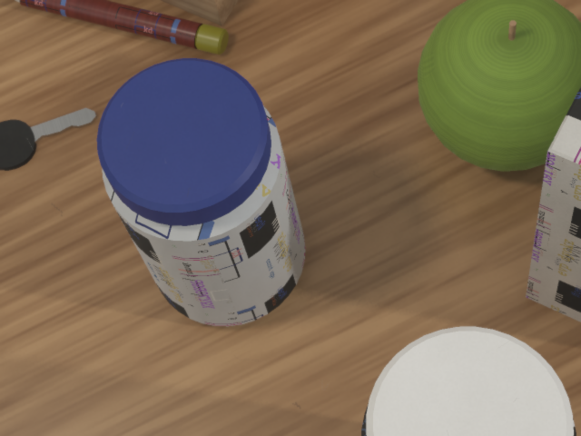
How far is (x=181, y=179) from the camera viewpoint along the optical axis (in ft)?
1.463

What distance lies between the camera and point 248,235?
1.544ft

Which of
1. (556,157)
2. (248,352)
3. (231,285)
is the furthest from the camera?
(248,352)

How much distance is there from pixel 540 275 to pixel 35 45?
9.77 inches

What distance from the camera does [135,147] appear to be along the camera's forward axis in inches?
17.81

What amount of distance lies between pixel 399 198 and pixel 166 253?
124 mm

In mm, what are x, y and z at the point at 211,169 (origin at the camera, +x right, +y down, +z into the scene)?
(-26, -16, 446)

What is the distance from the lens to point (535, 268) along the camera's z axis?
50.6 centimetres

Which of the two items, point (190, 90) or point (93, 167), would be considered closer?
point (190, 90)

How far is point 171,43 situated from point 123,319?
12.8 cm

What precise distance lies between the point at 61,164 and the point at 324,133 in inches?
4.44

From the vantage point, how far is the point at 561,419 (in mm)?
370

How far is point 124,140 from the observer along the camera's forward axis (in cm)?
45.4

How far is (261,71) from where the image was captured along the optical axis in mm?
590

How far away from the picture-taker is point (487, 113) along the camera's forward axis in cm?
51.0

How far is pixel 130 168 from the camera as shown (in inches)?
17.70

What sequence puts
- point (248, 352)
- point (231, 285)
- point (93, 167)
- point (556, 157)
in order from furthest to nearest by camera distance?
point (93, 167)
point (248, 352)
point (231, 285)
point (556, 157)

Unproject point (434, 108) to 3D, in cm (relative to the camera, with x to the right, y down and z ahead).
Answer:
(5.5, -4.2, 52.6)

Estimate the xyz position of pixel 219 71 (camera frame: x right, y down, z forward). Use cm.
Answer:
(-2.4, -4.9, 46.1)

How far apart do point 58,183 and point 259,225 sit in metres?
0.139

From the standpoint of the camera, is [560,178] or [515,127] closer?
[560,178]

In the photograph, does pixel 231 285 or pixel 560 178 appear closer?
pixel 560 178

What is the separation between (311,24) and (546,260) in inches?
6.52
